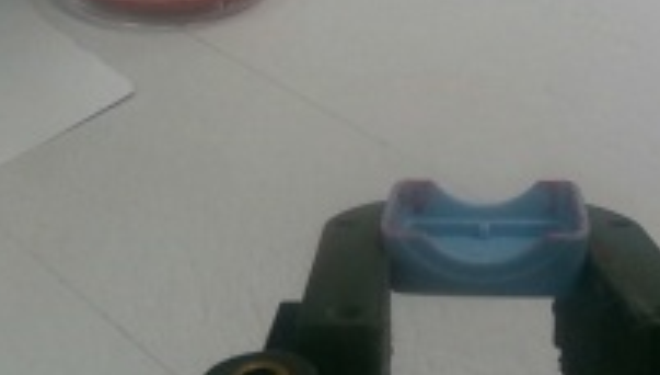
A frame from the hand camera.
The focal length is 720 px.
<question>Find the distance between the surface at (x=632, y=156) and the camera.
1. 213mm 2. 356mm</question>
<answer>1.</answer>
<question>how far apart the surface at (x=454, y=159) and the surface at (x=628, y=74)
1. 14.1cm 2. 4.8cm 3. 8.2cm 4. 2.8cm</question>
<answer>3.</answer>
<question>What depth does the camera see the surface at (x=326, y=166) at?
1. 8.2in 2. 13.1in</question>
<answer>1.</answer>
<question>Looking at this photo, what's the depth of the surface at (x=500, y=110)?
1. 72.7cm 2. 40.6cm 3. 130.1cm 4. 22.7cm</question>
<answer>4.</answer>
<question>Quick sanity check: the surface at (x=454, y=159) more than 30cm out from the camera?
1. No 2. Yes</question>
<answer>1.</answer>
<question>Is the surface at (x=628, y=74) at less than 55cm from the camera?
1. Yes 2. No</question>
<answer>1.</answer>
